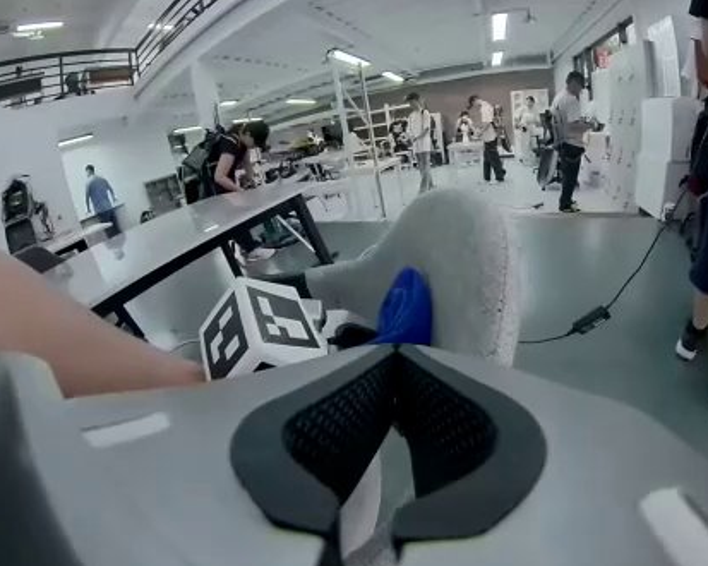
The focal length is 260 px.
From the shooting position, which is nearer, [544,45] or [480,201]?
[480,201]

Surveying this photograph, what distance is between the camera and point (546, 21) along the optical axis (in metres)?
2.12

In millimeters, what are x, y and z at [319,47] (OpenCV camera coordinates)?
(-751, -3821, 3272)

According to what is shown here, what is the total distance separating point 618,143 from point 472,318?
3438mm

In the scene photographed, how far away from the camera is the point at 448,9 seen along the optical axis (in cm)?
218.5

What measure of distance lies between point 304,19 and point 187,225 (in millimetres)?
3220

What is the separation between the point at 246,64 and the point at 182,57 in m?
1.27

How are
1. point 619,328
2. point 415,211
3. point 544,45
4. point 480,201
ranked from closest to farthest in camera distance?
point 480,201 < point 415,211 < point 619,328 < point 544,45

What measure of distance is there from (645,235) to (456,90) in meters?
4.54

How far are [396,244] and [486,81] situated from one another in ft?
18.36

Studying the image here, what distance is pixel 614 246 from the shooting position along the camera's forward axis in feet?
4.19

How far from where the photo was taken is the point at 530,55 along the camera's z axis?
300.1 cm

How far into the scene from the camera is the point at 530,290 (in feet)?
4.20

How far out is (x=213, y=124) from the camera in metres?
2.97

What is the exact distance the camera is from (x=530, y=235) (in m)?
1.75

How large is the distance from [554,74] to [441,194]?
5.95 metres

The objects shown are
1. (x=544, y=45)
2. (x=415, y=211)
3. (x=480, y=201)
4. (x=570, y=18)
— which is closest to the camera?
(x=480, y=201)

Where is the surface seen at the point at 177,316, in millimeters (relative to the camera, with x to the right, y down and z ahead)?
(-1352, 296, 1905)

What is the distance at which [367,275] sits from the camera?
0.41 m

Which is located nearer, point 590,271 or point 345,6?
point 590,271

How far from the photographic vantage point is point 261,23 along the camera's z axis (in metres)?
1.93

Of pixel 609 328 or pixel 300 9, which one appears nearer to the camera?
pixel 609 328

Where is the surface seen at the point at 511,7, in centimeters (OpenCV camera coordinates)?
(207.7, -379.5, 192.2)
